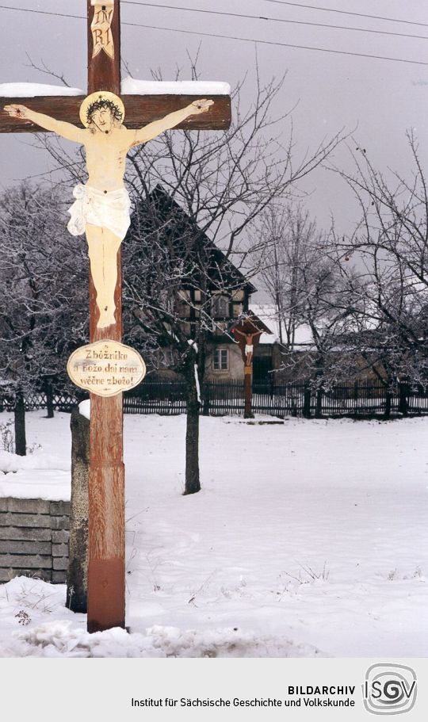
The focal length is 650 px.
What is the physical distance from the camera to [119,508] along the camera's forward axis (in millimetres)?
3875

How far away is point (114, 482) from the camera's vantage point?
152 inches

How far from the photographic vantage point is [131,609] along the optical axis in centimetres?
452

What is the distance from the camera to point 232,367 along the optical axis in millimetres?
33438

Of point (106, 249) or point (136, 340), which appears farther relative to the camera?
point (136, 340)

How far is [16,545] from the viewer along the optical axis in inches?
205

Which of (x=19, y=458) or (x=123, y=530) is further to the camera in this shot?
(x=19, y=458)

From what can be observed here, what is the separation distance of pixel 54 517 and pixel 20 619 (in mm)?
1102

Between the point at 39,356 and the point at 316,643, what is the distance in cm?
1116

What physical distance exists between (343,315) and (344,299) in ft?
2.67

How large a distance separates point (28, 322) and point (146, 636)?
11.9m

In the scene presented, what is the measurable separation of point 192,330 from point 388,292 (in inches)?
293

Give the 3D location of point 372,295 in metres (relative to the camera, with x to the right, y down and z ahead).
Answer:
(1.98, -0.82, 8.13)

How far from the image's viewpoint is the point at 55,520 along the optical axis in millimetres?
5168

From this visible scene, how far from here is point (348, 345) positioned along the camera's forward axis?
313 inches

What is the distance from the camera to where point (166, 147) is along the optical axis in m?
10.1

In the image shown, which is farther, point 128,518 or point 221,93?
point 128,518

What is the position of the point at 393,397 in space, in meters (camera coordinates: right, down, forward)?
(7.07, 1.44, 25.59)

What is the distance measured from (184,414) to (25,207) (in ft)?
35.7

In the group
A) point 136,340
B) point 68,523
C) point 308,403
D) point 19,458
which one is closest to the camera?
point 68,523

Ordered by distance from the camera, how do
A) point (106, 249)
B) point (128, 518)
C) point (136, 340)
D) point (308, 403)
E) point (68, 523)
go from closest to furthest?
point (106, 249)
point (68, 523)
point (128, 518)
point (136, 340)
point (308, 403)

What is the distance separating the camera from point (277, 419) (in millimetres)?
22516

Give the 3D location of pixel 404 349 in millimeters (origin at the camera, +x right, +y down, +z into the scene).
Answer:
(2219, -138, 7562)
